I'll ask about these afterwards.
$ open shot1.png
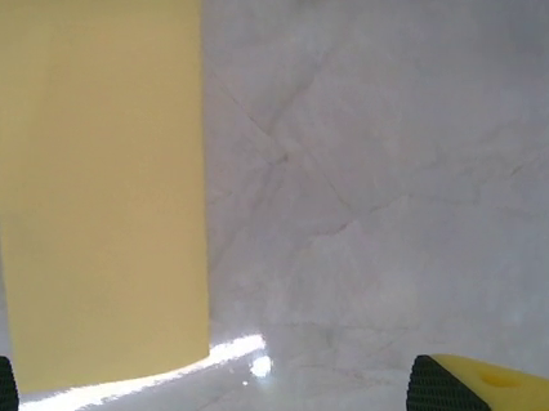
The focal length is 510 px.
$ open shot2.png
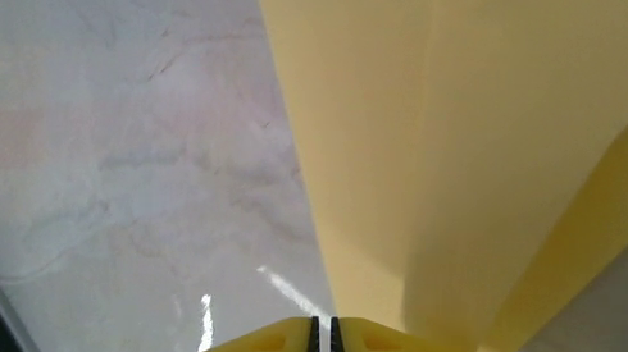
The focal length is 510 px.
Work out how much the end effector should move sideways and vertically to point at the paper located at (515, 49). 3.2 centimetres right / 5.1 centimetres up.
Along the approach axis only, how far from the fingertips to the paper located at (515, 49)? 1.5 centimetres.
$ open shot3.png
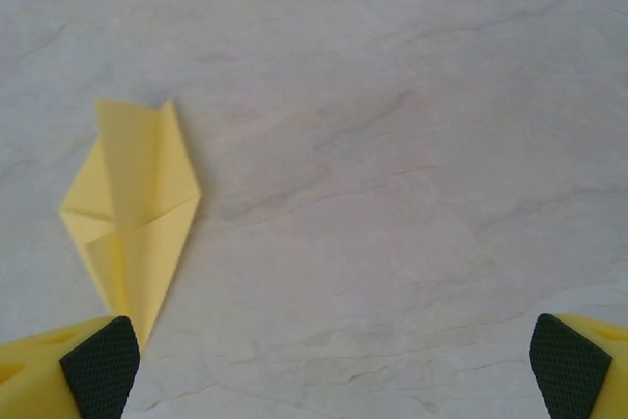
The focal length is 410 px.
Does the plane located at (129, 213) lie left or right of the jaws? Left.
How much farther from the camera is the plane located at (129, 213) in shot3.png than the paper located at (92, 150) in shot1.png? 7.7 centimetres.
